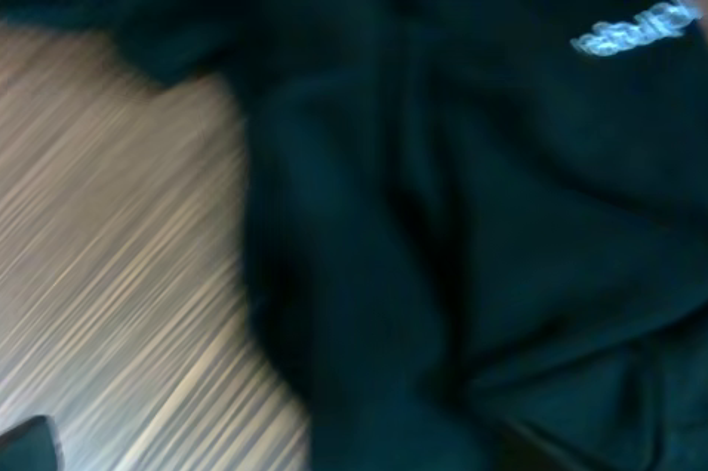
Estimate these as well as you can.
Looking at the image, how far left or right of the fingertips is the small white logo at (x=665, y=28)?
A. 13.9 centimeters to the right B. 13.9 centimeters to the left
A
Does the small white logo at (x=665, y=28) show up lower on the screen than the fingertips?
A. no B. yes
A
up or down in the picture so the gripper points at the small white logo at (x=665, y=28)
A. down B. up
B
